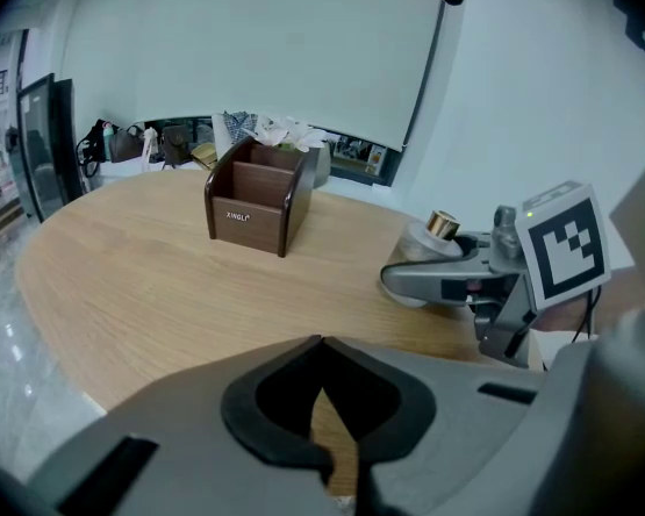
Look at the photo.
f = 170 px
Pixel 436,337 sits 6.2 in from the camera.
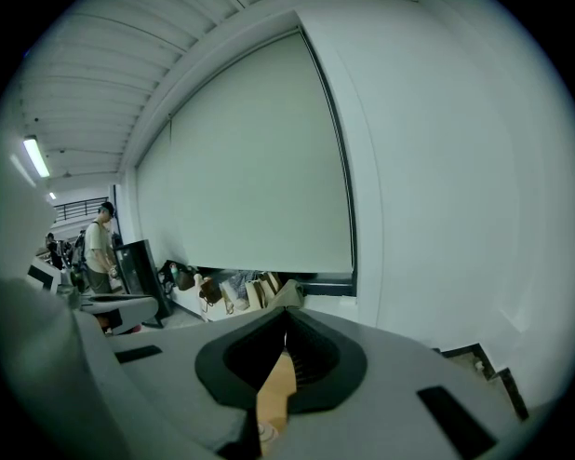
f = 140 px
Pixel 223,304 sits 40.5 in from the camera.
